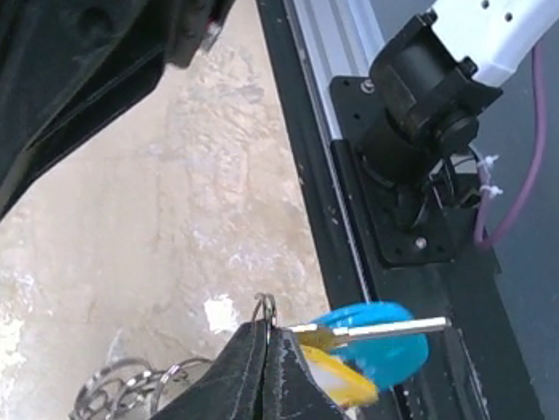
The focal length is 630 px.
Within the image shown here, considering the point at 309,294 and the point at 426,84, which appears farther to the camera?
the point at 309,294

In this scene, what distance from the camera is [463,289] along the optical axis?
0.513 meters

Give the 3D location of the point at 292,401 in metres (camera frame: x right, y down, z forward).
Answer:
(0.002, 0.029, 0.095)

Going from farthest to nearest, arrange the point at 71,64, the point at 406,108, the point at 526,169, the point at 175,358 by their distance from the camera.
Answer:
the point at 526,169 > the point at 406,108 > the point at 175,358 > the point at 71,64

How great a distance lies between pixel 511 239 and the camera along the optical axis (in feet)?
1.832

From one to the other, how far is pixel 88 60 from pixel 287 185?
39.6cm

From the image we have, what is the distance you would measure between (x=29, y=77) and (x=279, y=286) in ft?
1.153

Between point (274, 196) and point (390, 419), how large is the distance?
0.199 metres

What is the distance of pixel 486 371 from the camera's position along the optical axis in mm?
478

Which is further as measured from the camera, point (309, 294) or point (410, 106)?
point (309, 294)

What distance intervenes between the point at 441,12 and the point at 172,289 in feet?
0.892

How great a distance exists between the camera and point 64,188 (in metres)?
0.472

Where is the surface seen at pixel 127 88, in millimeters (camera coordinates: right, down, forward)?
(-45, -36, 189)

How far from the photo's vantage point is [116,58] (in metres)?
0.166

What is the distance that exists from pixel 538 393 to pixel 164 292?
0.302m

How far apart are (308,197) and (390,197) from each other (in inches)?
2.79

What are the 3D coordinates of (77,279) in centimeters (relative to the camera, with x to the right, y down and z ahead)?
(-14.0, 4.9, 43.7)

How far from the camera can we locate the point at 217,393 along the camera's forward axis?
9.8 centimetres

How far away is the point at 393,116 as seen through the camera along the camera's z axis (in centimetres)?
47.2

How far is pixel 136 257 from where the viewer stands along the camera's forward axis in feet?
1.503

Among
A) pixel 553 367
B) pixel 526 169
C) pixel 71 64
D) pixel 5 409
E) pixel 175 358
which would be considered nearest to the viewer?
pixel 71 64

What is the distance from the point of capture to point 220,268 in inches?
18.57

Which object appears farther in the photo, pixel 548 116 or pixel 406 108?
pixel 548 116
